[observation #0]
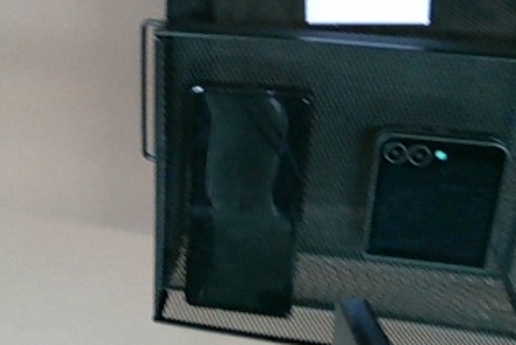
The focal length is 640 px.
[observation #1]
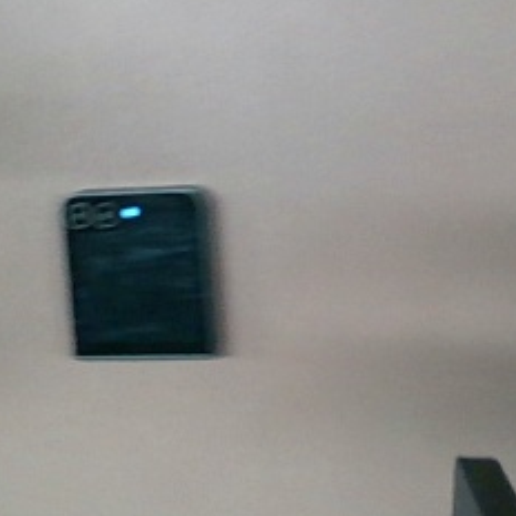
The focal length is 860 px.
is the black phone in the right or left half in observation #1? Left
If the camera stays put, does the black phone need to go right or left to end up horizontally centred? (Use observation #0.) Left
